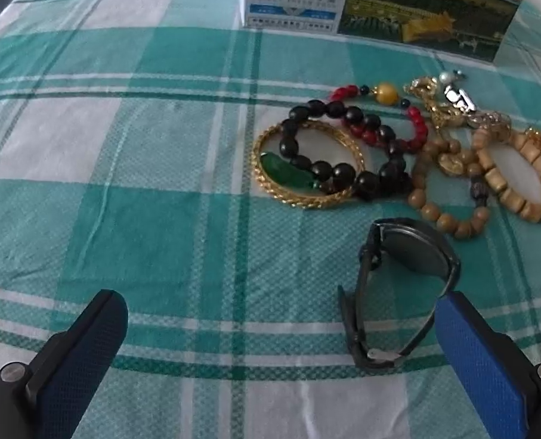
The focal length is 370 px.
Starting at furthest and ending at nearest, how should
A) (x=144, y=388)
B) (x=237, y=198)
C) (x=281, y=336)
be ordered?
(x=237, y=198) > (x=281, y=336) > (x=144, y=388)

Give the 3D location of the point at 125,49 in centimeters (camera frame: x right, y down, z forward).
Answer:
(-11.9, -13.5, 25.9)

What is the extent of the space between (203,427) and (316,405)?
0.049m

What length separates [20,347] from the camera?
13.9 centimetres

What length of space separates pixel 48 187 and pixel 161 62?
0.426ft

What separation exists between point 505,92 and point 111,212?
0.358 meters

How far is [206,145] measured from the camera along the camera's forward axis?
21.6cm

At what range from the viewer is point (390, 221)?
17.4cm

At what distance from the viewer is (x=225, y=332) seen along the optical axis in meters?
0.161

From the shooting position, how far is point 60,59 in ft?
0.809

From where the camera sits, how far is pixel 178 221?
0.612 ft

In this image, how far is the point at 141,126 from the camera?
21.8 cm

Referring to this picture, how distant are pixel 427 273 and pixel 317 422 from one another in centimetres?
9.1

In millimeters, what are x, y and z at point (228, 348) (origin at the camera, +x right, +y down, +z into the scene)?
(-19, 57, 156)

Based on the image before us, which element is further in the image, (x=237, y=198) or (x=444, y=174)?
(x=444, y=174)

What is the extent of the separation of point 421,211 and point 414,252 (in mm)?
40

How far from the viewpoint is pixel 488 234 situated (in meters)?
0.204

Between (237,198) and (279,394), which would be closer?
(279,394)

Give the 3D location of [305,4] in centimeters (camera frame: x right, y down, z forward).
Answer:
(2.9, -18.1, 27.2)

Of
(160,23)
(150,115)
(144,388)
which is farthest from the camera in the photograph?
(160,23)

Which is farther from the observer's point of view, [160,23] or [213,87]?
[160,23]

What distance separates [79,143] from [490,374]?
0.765 ft

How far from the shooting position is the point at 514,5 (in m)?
0.253
